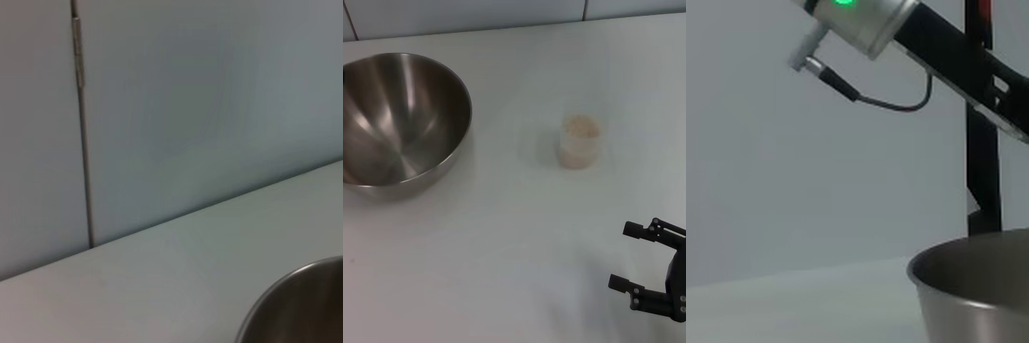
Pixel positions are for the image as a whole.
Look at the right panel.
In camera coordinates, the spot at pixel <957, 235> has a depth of 1043 mm.
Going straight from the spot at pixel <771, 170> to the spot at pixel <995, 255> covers 391 mm.
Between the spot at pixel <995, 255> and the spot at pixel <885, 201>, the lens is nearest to the spot at pixel <995, 255>.
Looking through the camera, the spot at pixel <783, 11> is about 929 mm away.
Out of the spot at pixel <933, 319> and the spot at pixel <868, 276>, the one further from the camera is the spot at pixel <868, 276>.
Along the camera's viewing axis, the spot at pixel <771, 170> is 940 mm out.
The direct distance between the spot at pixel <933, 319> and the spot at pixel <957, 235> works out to 563 mm.
